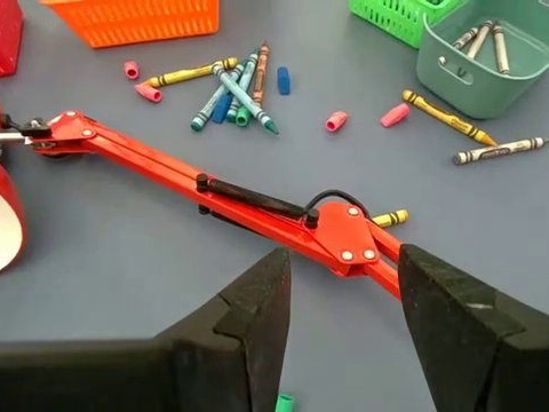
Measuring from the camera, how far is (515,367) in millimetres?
52

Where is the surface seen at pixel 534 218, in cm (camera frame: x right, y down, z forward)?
(19.9, 0.9, 26.7)

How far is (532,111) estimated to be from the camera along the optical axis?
12.41 inches

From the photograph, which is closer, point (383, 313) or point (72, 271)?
point (383, 313)

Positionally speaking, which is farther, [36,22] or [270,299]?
[36,22]

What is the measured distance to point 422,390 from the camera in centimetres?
21.9

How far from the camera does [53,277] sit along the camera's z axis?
0.268 metres

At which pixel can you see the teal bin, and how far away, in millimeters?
(509,57), 344 millimeters

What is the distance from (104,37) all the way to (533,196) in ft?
1.322

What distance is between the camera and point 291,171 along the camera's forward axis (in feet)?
0.977

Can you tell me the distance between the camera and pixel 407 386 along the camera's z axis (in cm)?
22.1

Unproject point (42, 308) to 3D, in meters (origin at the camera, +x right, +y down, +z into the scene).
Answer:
(-0.152, 0.067, 0.258)

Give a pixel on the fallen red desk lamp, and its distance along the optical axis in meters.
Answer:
[229,200], 0.249 meters

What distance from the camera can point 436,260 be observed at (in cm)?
8.9

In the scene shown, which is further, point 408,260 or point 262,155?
point 262,155

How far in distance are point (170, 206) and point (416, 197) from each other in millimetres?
189

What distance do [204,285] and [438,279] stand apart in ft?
0.665

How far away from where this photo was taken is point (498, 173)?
0.942 feet

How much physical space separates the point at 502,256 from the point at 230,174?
0.700ft
